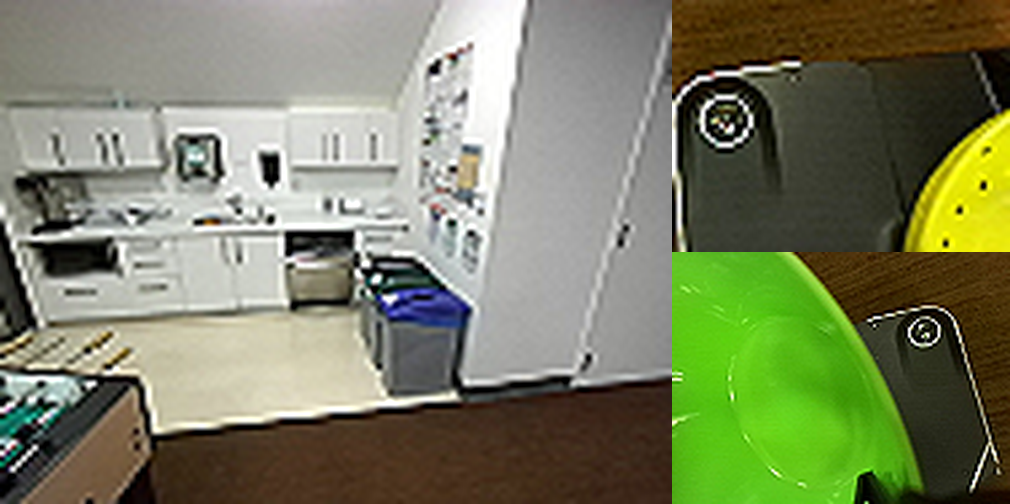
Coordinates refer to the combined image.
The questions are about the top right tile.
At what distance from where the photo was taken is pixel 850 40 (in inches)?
28.07

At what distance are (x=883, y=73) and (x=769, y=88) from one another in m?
0.19

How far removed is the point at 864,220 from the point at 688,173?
18.8cm

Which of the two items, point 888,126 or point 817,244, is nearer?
point 817,244

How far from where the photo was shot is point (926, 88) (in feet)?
1.96

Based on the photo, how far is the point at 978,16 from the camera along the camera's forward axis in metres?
0.89

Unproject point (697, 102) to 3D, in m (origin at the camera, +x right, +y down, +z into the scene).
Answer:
(-0.148, -0.025, 0.443)

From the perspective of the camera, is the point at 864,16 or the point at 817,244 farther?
the point at 864,16

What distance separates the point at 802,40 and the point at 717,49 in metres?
0.15

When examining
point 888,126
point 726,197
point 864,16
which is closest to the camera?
point 726,197

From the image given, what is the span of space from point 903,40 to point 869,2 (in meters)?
0.09

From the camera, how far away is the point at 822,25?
0.72m

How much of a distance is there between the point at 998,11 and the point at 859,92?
0.54 m

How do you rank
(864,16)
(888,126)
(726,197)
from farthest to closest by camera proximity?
(864,16) > (888,126) > (726,197)

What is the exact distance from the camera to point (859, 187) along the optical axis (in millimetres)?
474

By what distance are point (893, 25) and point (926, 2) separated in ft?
0.55

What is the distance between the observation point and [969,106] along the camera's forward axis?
0.59 m

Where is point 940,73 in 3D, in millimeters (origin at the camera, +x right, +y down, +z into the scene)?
(142, -75, 614)

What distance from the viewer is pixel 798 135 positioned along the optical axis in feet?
1.54

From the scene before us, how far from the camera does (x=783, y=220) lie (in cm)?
44.8

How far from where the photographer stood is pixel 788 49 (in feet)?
2.60

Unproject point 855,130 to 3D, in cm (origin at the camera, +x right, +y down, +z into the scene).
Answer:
(1.6, 0.5, 48.8)

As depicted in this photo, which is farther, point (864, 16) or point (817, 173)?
point (864, 16)
